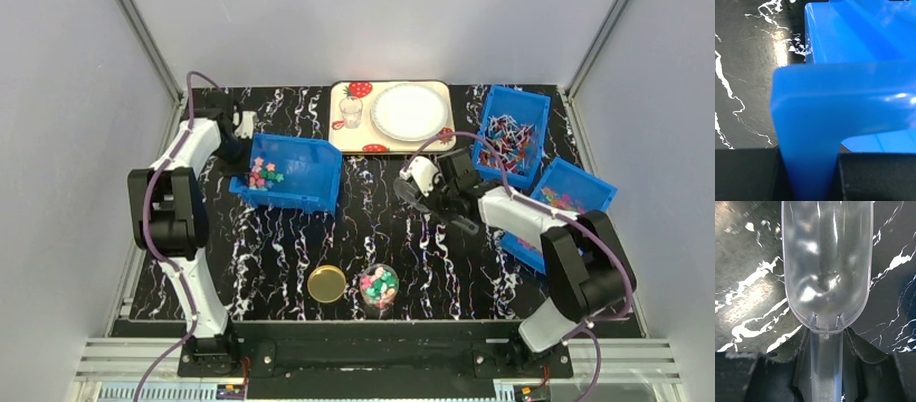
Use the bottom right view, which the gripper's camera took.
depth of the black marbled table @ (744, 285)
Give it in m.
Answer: 0.161
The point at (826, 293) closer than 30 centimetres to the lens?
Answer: yes
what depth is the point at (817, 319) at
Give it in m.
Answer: 0.127
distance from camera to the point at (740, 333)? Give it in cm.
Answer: 17.4
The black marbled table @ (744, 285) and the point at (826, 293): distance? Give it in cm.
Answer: 8.0
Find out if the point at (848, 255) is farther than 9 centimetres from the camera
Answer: yes
